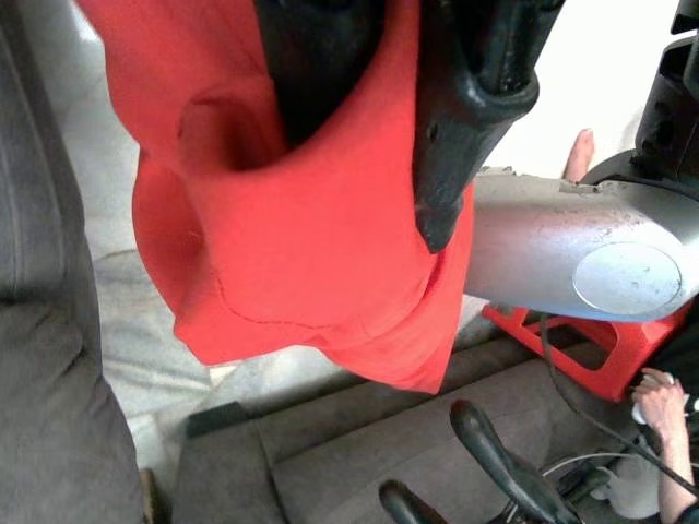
Operator: What distance is the spot at pixel x=49, y=265 from the camera at?
1: 7.2 inches 2: 13.7 inches
Robot: 2
Operator: How far is the spot at pixel x=676, y=180 to the spot at pixel x=226, y=355?
1: 9.9 inches 2: 15.8 inches
Robot: 1
Operator: Which object, the spot at pixel x=291, y=453 or the spot at pixel x=226, y=355, has more distance to the camera?
1: the spot at pixel x=291, y=453 2: the spot at pixel x=226, y=355
Robot: 1
Operator: Give the range difference of the spot at pixel x=676, y=180 relative to the spot at pixel x=381, y=337.
1: 4.3 inches 2: 8.9 inches
Robot: 1
Operator: I want to know how far the spot at pixel x=646, y=118 is from the camera.
1: 13.7 inches 2: 6.6 inches 3: 9.5 inches 4: 19.7 inches
Robot: 3
Operator: How far does the spot at pixel x=494, y=283 lie from the point of view of this shot?
1: 2.4 inches 2: 11.2 inches 3: 5.2 inches 4: 23.9 inches
Robot: 2
Operator: Based on this photo, what's the distance between the spot at pixel x=49, y=265 and the spot at pixel x=291, y=453?
1: 7.0 inches 2: 30.1 inches 3: 14.5 inches 4: 62.5 inches
Robot: 2
